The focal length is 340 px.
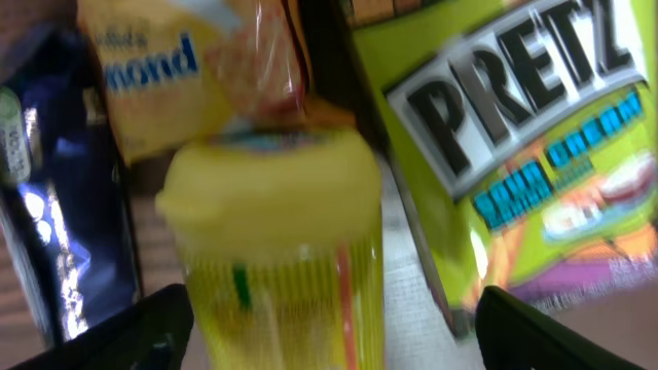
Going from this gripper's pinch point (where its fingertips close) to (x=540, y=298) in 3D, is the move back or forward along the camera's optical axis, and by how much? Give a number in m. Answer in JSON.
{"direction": "forward", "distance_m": 0.020}

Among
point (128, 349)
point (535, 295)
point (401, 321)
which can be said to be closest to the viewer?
point (128, 349)

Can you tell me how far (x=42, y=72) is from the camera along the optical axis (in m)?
0.084

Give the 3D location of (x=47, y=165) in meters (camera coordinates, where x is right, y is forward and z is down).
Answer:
(-0.079, 0.092, -0.006)

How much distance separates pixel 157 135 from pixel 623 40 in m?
0.125

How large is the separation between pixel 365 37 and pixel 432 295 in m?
0.109

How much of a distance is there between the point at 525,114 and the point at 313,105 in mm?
58

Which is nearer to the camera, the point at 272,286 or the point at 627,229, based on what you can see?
the point at 272,286

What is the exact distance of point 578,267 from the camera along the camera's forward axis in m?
0.111

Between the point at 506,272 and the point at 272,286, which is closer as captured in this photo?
the point at 272,286

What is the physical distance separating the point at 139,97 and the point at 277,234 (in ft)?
0.159

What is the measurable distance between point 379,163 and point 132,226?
3.75 inches

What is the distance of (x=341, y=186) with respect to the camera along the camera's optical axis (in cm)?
7.5

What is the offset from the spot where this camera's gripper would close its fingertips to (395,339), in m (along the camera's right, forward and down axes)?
(0.031, 0.061, 0.038)

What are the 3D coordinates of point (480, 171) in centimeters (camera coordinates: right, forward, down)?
(4.3, 9.5, -0.4)

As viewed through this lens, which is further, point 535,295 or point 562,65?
point 535,295

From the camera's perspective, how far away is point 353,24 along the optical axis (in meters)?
0.084

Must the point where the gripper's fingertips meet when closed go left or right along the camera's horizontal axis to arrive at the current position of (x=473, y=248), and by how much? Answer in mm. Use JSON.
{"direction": "right", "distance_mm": 45}

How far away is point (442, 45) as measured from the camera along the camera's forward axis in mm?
85

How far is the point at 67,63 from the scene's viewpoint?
8.6 cm

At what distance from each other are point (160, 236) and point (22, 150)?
5.3 centimetres

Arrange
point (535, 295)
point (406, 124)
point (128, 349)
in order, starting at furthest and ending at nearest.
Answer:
point (535, 295) > point (406, 124) > point (128, 349)

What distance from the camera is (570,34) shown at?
0.279 feet

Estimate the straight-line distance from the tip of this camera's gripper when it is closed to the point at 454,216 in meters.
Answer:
0.045

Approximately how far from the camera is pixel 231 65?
0.253ft

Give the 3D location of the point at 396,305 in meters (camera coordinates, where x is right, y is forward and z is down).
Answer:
(0.028, 0.148, 0.053)

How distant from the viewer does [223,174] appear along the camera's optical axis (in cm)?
7.3
